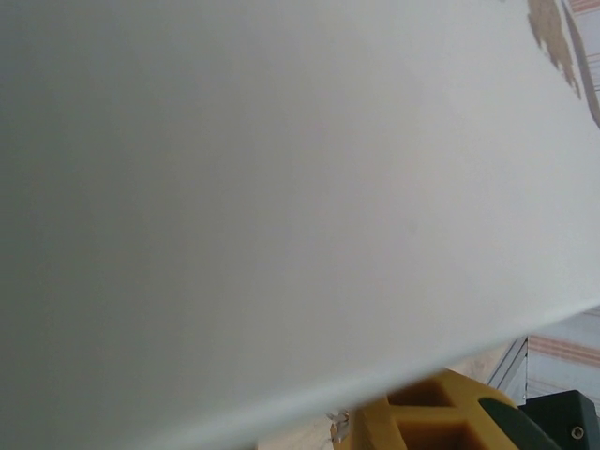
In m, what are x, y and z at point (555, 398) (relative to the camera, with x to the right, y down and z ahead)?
(0.108, 0.073, 0.151)

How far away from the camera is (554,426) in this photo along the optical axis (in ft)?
0.470

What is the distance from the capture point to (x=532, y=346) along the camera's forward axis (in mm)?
627

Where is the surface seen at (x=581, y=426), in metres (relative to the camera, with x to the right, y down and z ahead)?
(0.110, 0.078, 0.139)

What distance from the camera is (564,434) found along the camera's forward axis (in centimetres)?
14.0

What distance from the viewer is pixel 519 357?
60.2 cm

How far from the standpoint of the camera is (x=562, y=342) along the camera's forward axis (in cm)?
59.5

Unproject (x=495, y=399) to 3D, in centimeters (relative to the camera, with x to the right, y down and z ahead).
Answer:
(3.4, 3.1, 6.2)

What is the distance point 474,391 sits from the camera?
2.53 inches

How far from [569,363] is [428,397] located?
0.708 metres

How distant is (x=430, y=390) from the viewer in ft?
0.216

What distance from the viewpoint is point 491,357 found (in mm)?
491

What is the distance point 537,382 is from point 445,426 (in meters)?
0.743

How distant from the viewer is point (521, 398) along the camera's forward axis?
0.634m
